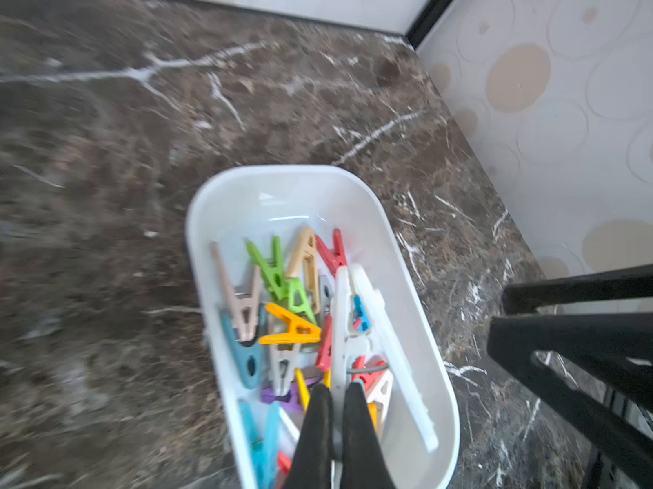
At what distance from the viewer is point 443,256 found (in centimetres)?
37.4

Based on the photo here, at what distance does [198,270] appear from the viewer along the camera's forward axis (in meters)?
0.16

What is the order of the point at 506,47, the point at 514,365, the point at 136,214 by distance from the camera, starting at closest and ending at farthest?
the point at 514,365, the point at 136,214, the point at 506,47

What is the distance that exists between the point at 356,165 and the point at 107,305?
283mm

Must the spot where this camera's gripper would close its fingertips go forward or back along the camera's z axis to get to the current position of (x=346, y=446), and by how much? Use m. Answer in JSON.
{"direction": "back", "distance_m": 0.027}

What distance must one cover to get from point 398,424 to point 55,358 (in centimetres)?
26.4

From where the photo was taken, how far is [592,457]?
1.228 ft

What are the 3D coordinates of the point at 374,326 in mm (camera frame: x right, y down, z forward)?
(48, 77, 275)

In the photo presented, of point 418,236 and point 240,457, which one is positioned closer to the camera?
point 240,457

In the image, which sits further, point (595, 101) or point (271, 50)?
point (595, 101)

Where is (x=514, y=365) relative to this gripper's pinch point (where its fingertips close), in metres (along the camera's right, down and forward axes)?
(0.068, -0.007, 0.006)

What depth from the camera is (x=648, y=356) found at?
0.07 m

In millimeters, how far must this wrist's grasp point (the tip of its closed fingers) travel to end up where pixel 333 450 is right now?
24

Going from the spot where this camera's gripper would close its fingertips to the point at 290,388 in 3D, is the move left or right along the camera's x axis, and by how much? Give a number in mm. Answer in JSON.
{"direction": "left", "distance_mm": 32}

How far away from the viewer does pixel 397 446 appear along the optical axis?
24.0 cm

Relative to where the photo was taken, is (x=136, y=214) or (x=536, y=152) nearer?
(x=136, y=214)

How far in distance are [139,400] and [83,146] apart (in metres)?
0.18

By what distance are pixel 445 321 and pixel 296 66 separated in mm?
364

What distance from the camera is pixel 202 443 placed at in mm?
192

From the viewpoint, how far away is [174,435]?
0.19 metres

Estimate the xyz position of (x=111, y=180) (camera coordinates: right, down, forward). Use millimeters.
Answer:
(-169, -47, 221)

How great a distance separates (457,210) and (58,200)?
1.497ft

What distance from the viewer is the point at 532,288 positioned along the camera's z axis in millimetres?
128

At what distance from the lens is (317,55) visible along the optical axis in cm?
39.5

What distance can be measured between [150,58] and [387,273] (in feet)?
0.99

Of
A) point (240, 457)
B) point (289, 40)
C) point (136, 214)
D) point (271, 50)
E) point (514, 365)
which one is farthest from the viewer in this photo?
point (289, 40)

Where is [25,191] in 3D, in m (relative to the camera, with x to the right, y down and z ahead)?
(-0.206, -0.034, 0.194)
